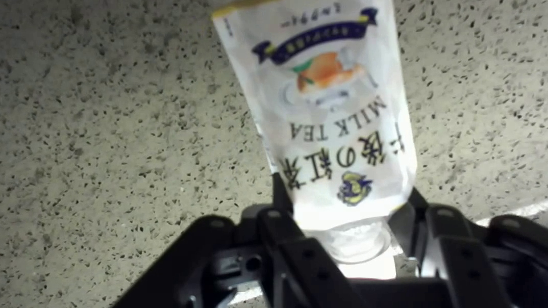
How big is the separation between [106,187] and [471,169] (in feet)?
0.766

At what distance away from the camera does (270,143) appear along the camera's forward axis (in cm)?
13.8

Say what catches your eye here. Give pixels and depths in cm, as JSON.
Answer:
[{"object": "milk tea bottle", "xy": [330, 97], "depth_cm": 12.7}]

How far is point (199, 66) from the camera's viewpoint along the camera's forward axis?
9.06 inches

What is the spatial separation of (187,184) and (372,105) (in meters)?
0.151

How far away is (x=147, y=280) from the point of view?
92 mm

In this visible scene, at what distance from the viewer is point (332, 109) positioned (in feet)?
0.422

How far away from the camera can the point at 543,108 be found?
0.722 feet

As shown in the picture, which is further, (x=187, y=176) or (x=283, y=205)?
(x=187, y=176)

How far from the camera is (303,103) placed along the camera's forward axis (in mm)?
128

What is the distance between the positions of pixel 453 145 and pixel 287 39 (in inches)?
6.02

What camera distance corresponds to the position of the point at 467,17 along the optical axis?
21.2 centimetres

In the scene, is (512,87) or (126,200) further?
(126,200)

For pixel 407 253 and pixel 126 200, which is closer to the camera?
pixel 407 253

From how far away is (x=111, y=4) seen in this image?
0.228 metres

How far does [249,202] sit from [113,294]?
12.0 cm

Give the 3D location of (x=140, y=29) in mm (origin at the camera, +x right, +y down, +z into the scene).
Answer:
(-82, -76, 229)

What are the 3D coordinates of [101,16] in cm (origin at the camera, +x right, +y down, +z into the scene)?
(-10.5, -8.4, 22.9)
